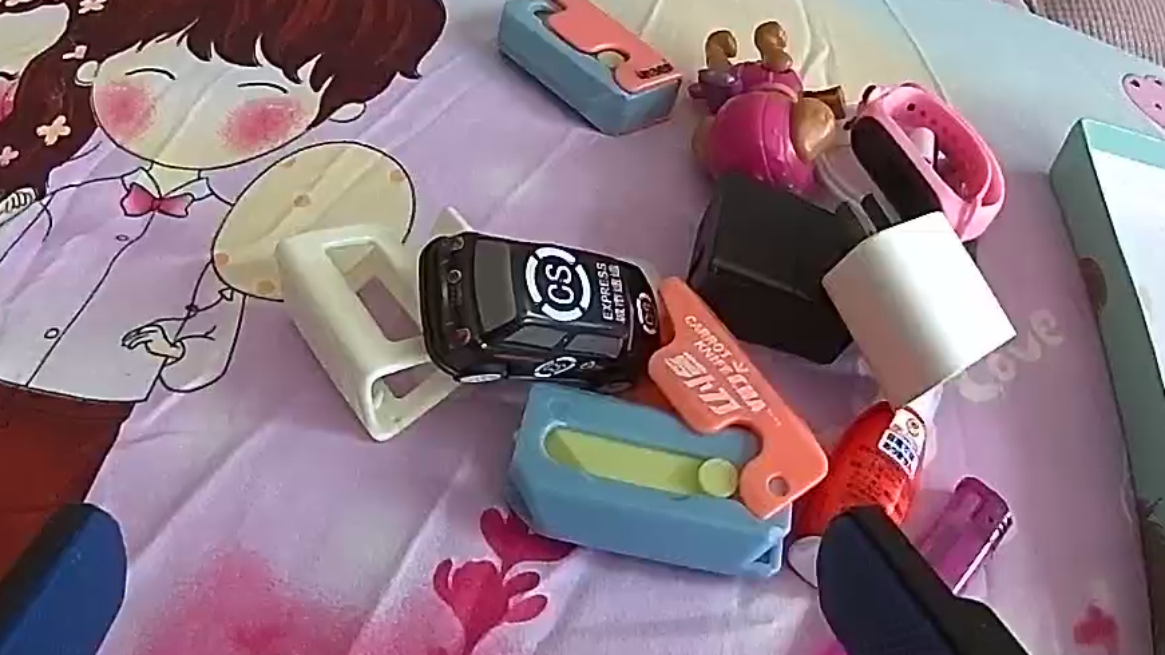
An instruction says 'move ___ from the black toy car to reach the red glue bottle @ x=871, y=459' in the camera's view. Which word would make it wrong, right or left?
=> left
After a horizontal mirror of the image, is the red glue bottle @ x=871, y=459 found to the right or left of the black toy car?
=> left
